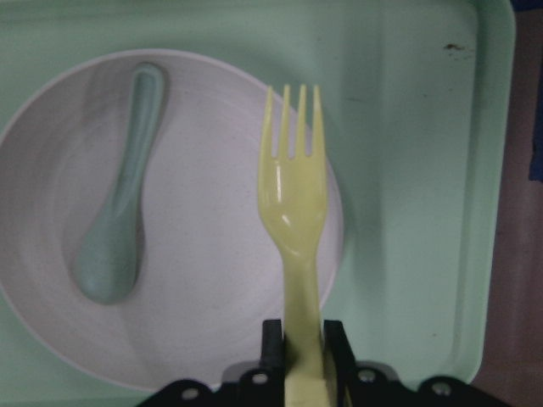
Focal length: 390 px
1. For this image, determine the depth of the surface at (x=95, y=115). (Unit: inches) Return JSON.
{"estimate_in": 8.6}
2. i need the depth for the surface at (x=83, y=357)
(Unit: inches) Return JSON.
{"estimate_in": 9.5}
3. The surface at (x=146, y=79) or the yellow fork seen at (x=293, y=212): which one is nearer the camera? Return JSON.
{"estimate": "yellow fork seen at (x=293, y=212)"}
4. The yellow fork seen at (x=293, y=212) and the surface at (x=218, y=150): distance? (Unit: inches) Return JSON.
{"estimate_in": 3.4}
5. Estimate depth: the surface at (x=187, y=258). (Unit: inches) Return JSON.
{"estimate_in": 9.7}
